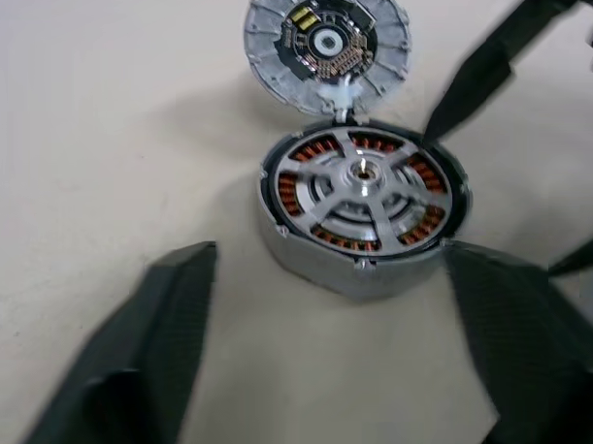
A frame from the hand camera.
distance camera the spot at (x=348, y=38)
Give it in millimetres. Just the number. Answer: 187
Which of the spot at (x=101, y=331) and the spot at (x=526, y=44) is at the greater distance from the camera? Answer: spot at (x=526, y=44)
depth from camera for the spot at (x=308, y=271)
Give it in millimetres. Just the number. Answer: 162
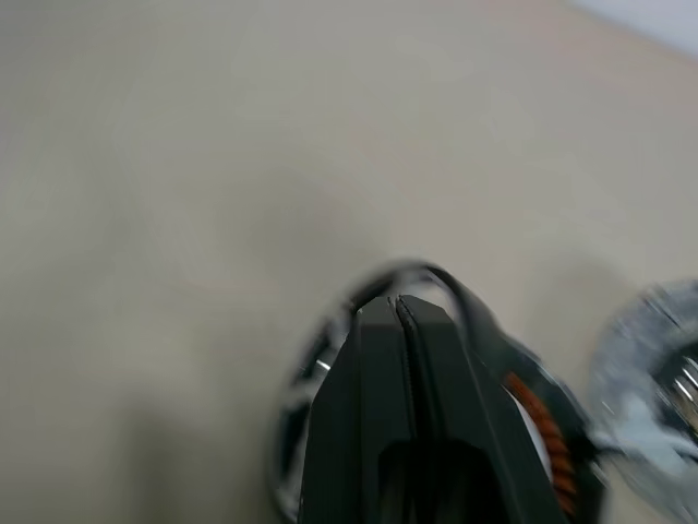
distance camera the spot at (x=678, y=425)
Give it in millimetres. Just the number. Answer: 141
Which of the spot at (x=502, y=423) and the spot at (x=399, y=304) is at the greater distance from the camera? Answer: spot at (x=399, y=304)
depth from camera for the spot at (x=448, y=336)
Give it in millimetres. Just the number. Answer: 71
